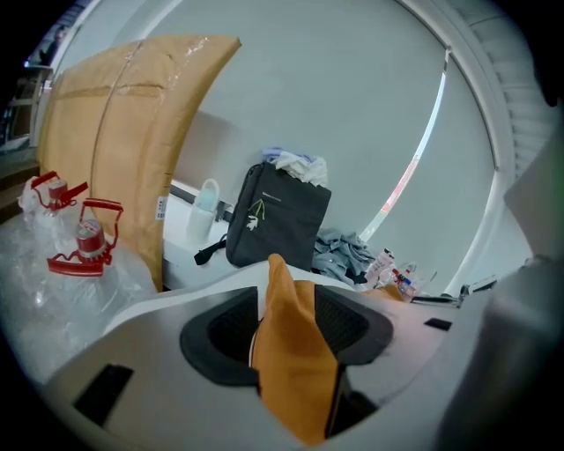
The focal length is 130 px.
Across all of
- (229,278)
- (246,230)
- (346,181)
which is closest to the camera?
(229,278)

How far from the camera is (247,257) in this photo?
1.303 feet

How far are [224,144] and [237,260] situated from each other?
443mm

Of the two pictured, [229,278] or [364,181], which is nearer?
[229,278]

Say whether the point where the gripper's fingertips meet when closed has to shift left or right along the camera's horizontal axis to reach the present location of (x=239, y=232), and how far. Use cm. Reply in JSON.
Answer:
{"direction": "left", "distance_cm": 14.6}

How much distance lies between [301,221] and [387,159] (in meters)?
0.566

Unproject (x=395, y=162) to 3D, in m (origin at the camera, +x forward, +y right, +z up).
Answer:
(0.545, 0.590, 0.325)

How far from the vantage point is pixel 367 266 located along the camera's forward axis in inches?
23.20

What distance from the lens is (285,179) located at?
440 mm

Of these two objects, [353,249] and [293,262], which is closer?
[293,262]

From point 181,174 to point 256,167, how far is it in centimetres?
33.9

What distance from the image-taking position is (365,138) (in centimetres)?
49.3

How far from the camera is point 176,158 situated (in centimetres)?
26.5

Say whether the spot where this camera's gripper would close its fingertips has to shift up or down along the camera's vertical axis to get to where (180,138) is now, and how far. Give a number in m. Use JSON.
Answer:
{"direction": "up", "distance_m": 0.259}

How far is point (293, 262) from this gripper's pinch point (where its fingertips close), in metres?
0.354

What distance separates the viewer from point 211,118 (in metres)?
0.408

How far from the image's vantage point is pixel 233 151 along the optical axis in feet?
1.551

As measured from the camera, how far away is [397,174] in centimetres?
57.5

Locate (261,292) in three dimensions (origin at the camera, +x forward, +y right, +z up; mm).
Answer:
(230, -41, -128)

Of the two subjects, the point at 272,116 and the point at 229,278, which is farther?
the point at 272,116

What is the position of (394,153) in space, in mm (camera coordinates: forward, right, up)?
(524, 574, 364)

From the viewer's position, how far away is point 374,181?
1.925 ft

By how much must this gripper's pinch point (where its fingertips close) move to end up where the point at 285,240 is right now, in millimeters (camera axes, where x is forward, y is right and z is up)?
(338, 1, -1)

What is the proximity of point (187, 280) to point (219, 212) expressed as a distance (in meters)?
0.314

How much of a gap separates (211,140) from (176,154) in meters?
0.246

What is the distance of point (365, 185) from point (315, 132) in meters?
0.352

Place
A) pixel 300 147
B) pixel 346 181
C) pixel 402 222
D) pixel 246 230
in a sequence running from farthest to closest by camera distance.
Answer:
pixel 402 222
pixel 346 181
pixel 300 147
pixel 246 230
